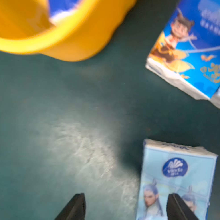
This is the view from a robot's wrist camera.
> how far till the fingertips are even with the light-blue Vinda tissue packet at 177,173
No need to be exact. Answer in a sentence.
For the fingertips to be even with the light-blue Vinda tissue packet at 177,173, the arm must advance 2 centimetres.
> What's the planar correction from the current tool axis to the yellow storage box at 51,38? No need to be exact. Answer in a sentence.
The gripper is lined up with the yellow storage box at 51,38 once it moves 4 centimetres left and 9 centimetres up.
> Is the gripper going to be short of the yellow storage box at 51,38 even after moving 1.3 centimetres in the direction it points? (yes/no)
Yes
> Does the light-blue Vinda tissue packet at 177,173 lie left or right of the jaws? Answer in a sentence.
Relative to the end effector, the light-blue Vinda tissue packet at 177,173 falls on the right.
